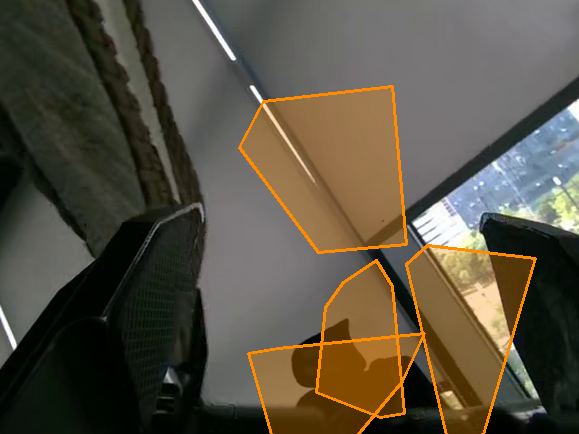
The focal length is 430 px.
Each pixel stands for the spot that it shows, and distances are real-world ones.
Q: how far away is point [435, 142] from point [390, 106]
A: 5.7 inches.
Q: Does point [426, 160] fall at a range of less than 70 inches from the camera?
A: Yes.
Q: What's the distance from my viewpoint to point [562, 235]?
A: 3.0 inches.
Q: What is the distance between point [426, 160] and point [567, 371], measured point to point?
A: 40.0 inches.
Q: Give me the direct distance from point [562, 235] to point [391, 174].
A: 41.0 inches.
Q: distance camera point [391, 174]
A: 43.0 inches.
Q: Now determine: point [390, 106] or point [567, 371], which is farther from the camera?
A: Point [390, 106].
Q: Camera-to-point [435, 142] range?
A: 39.8 inches.
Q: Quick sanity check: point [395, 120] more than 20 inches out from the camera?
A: Yes.
